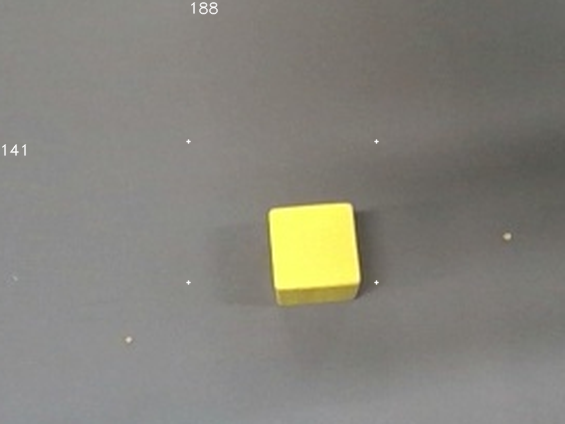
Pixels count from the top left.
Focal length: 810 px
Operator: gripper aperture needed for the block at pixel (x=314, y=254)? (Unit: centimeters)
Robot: Around 5.2 centimeters
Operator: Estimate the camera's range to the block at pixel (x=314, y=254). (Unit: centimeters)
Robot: Around 46.4 centimeters
